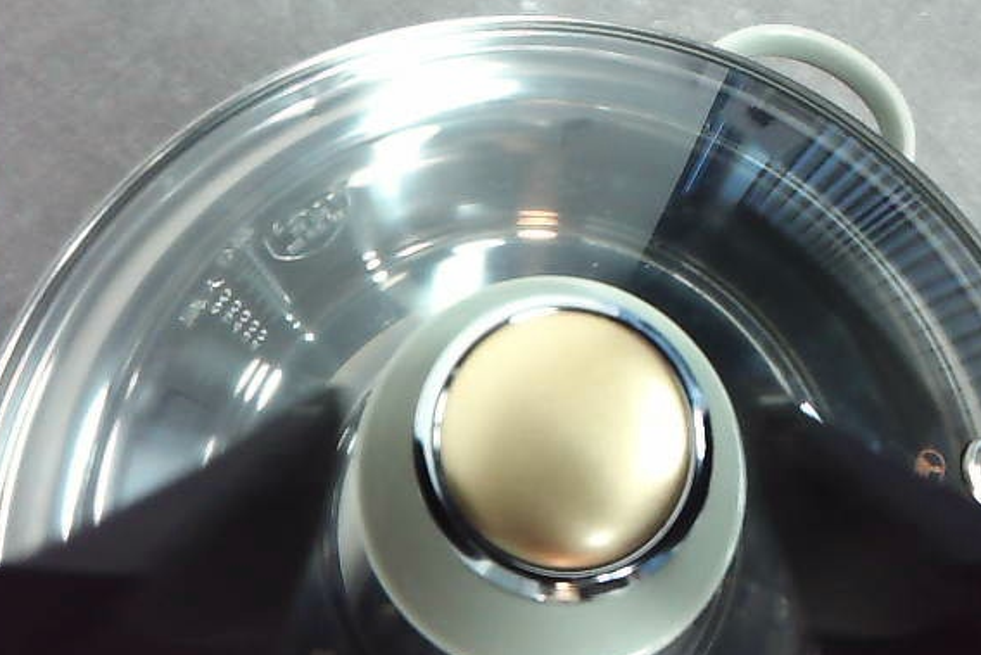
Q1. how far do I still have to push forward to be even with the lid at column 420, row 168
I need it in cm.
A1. 9.8

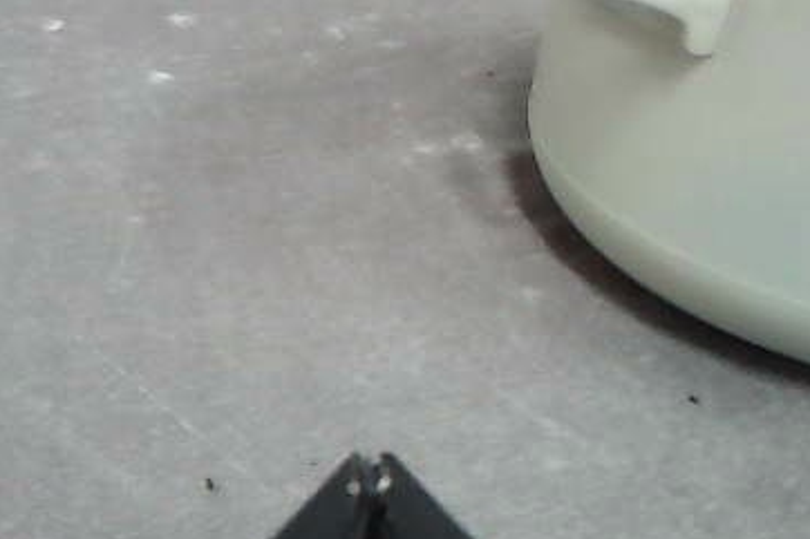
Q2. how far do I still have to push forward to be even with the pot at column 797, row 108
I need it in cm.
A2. 14.8

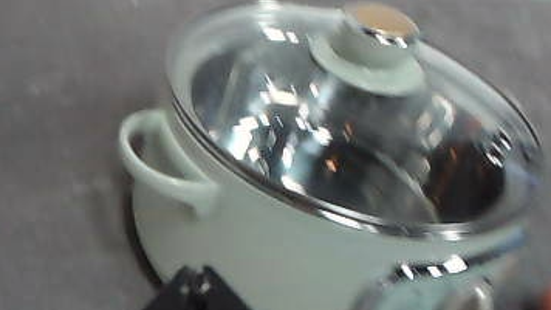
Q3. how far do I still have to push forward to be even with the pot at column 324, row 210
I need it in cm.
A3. 19.8

